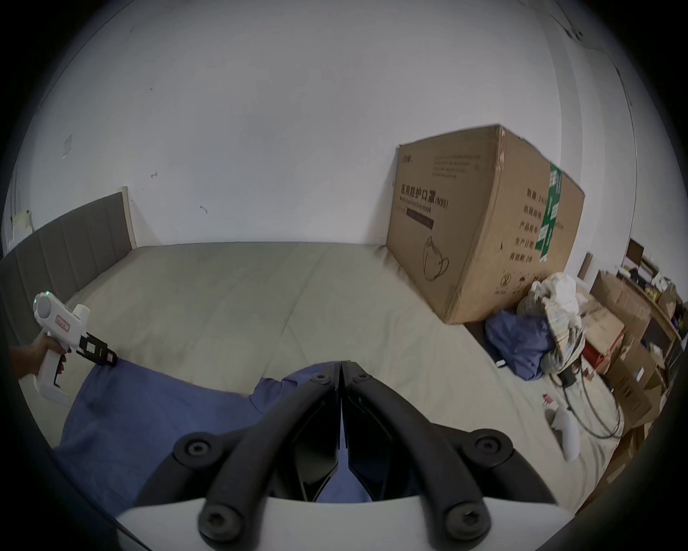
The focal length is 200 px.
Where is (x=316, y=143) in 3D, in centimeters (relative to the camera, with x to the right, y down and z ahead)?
(-12.0, -57.4, 75.9)

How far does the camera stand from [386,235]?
100.7cm

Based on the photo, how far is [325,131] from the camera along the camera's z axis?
29.03 inches

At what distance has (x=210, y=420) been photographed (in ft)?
0.701

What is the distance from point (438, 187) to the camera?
0.524 m

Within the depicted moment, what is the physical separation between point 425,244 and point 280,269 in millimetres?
485

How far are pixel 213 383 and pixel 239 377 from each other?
0.166 ft

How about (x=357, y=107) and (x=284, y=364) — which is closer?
(x=284, y=364)

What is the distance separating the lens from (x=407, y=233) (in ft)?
2.480

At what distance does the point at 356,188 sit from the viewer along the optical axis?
0.877 meters

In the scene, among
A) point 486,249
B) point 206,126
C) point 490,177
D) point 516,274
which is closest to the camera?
point 490,177

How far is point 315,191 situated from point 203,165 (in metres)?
0.568

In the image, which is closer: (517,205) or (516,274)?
(517,205)

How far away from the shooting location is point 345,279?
0.643 m

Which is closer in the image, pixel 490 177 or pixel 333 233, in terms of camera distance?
pixel 490 177

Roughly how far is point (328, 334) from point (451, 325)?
1.048 ft

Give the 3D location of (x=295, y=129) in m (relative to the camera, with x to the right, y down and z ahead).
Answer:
(-0.210, -0.630, 0.717)

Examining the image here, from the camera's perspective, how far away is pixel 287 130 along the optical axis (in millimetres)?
715

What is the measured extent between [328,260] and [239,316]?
40.7cm

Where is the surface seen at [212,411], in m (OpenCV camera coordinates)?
(-0.206, 0.212, 0.228)

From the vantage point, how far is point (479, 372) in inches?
13.18

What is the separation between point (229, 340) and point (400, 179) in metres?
0.854

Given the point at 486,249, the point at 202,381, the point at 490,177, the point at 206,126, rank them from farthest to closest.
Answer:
1. the point at 206,126
2. the point at 486,249
3. the point at 490,177
4. the point at 202,381
